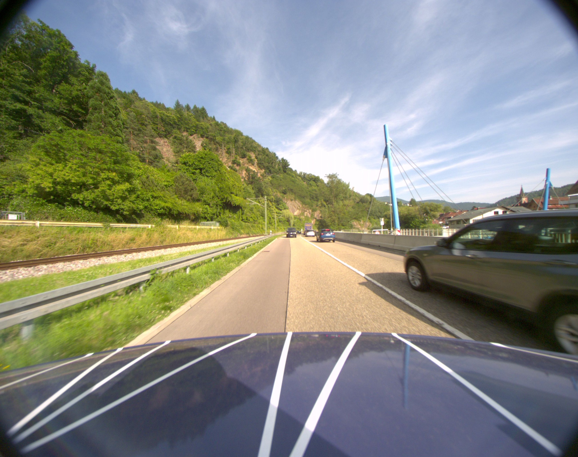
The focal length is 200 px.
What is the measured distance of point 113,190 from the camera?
19.4 metres

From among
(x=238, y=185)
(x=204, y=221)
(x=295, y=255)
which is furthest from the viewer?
(x=238, y=185)

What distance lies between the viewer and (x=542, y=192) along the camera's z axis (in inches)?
1685

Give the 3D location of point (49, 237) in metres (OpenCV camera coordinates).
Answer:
(-14.18, 0.39, 11.95)

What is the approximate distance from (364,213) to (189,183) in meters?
35.1

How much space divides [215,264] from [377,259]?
804 centimetres

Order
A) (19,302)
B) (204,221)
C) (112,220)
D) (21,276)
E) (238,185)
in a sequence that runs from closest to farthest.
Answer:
(19,302) < (21,276) < (112,220) < (204,221) < (238,185)

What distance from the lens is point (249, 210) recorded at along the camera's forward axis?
64.2m

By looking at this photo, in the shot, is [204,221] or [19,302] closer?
[19,302]

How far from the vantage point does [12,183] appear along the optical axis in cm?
1624

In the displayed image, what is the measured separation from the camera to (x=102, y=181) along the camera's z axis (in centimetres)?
1884

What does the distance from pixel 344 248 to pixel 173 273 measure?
1371 cm

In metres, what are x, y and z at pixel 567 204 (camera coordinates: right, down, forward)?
(88.48, -8.25, 64.65)

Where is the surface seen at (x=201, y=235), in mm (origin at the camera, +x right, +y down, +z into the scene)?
(-11842, 657, 27250)

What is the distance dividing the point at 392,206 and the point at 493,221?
77623 mm

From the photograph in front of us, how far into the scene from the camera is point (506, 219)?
7453 centimetres

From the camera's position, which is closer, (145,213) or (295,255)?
(295,255)

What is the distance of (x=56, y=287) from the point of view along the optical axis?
18.0ft

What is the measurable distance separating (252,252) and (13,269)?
9724 mm

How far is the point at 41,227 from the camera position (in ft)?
40.7

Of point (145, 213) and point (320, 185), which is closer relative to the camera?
point (145, 213)

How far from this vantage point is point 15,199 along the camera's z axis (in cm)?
1517

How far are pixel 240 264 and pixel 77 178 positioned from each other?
63.6 ft
